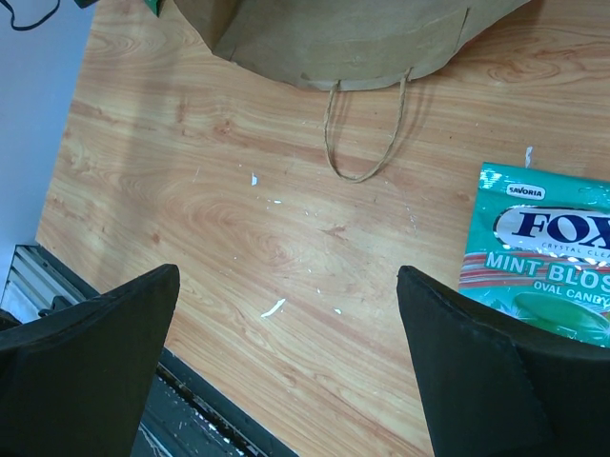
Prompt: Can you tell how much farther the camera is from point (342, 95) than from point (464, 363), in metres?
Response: 0.261

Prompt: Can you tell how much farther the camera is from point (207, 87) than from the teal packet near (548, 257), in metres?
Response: 0.231

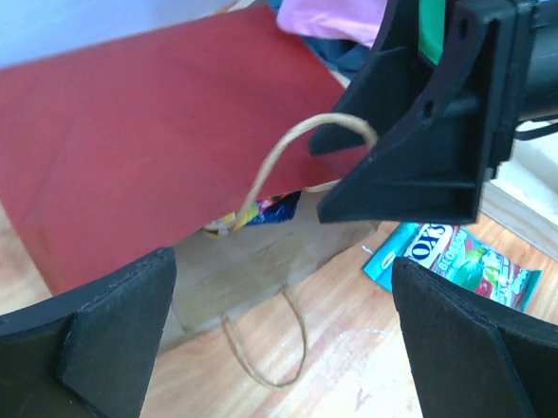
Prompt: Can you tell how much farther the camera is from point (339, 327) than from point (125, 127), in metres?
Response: 0.120

